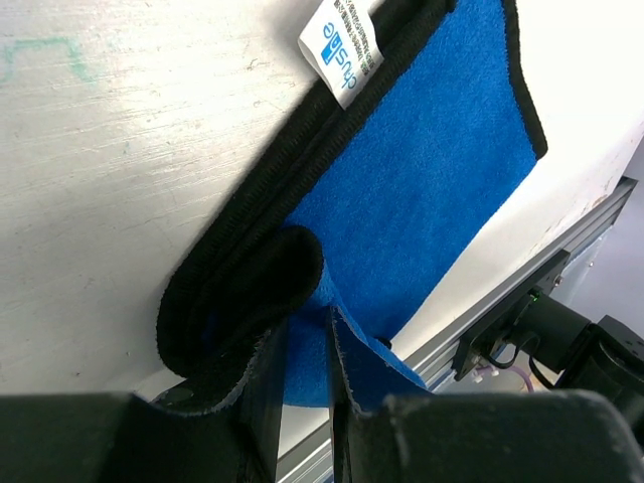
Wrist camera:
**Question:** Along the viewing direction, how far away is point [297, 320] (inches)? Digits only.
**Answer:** 5.8

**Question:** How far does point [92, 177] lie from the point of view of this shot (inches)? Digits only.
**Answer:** 3.5

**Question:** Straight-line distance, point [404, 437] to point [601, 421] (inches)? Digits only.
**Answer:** 0.7

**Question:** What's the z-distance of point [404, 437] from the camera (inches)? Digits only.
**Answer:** 1.5

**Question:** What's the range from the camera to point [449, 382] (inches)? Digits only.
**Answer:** 16.0

